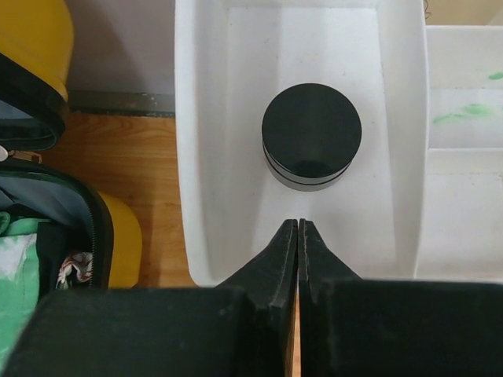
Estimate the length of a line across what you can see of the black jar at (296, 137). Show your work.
Physical span ≈ 4.2 cm
Edge pixels: (262, 137), (361, 137)
Span in the image = 361 - 262 = 99 px
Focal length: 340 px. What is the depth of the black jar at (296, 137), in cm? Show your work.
Distance from the camera = focal length · physical span / span in the image = 340 · 4.2 / 99 = 14.4 cm
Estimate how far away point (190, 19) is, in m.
0.127
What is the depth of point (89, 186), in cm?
26.8
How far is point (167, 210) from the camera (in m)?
0.375
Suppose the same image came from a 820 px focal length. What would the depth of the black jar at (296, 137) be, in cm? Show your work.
Distance from the camera = focal length · physical span / span in the image = 820 · 4.2 / 99 = 34.8 cm
